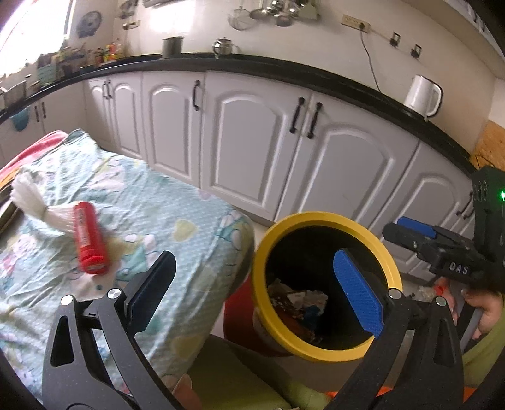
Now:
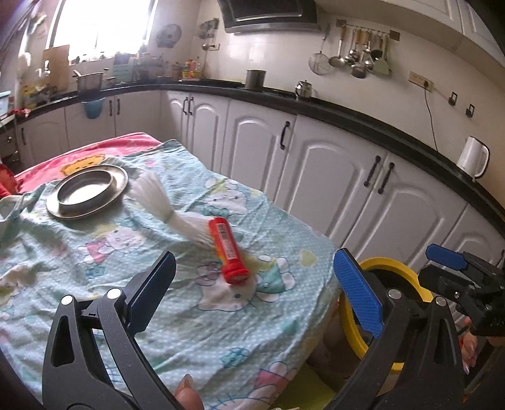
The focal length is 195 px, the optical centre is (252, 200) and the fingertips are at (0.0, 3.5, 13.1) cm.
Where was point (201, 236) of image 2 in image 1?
[70, 225]
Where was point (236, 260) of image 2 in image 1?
[88, 247]
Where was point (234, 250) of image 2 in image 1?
[89, 236]
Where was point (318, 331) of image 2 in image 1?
[196, 327]
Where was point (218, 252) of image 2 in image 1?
[77, 241]
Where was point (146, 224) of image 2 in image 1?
[36, 226]
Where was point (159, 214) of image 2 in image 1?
[35, 214]
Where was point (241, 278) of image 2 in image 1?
[99, 266]
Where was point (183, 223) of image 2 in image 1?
[54, 217]
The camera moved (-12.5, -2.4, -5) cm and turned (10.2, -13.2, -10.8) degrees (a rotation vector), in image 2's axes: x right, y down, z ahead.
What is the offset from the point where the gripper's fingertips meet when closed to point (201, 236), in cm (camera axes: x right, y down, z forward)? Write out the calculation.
Same point in image 1: (70, 225)
Lens distortion: too large to triangulate
Estimated depth ≈ 25.9 cm
Right of the camera ≈ -7.0 cm
Down from the camera ≈ 4.9 cm
From the fingertips = (right, down, depth) - fingertips = (-7.0, 4.9, 25.9) - (0.0, 3.5, 13.1) = (-7.0, 1.4, 12.8) cm
Between the fingers? no
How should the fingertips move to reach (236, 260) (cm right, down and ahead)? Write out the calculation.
Same point in image 1: (88, 247)
Lens distortion: too large to triangulate
Estimated depth ≈ 22.4 cm
Right of the camera ≈ -1.9 cm
Down from the camera ≈ 7.1 cm
From the fingertips = (right, down, depth) - fingertips = (-1.9, 7.1, 22.4) - (0.0, 3.5, 13.1) = (-1.9, 3.6, 9.3) cm
Between the fingers? no
